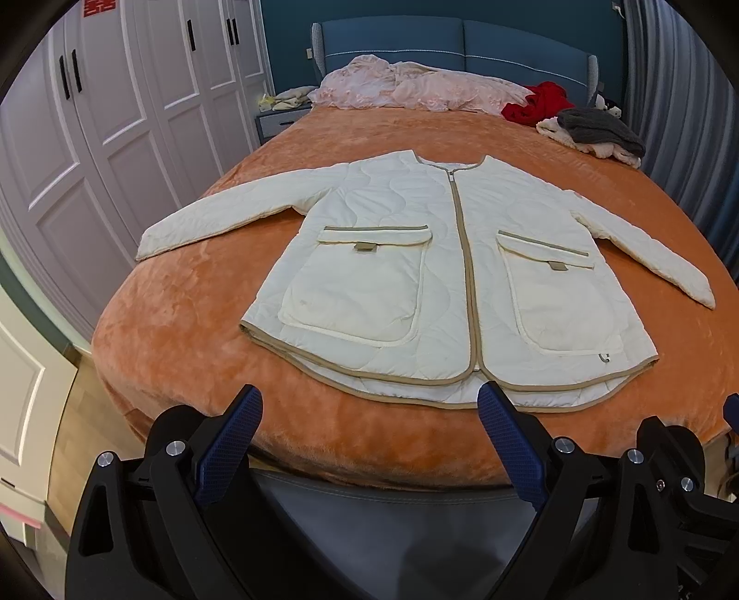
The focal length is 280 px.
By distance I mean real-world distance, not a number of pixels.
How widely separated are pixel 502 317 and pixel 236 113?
1902 mm

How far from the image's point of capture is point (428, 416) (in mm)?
250

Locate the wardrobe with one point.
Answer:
(93, 139)

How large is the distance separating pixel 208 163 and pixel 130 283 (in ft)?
3.940

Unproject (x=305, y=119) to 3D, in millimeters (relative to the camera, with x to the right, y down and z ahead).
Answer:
(-289, -863, 1057)

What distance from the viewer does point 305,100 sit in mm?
1464

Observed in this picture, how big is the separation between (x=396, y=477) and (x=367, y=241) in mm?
290

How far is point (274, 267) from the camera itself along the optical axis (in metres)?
0.361

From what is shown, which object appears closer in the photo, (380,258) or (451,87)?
(380,258)

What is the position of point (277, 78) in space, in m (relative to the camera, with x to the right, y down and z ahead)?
(-0.685, -1.720, 1.509)

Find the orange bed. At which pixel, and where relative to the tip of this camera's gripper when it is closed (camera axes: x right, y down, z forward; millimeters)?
(185,323), offset (-250, -18, 200)

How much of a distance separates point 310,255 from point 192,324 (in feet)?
0.615

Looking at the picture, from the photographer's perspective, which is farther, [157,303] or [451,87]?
[451,87]

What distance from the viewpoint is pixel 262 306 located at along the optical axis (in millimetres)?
315

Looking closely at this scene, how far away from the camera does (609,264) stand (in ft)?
1.192

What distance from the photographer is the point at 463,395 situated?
0.807 ft

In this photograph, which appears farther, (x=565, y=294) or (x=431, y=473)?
(x=565, y=294)

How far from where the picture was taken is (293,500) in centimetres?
23.2

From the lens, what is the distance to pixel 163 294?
0.371 m
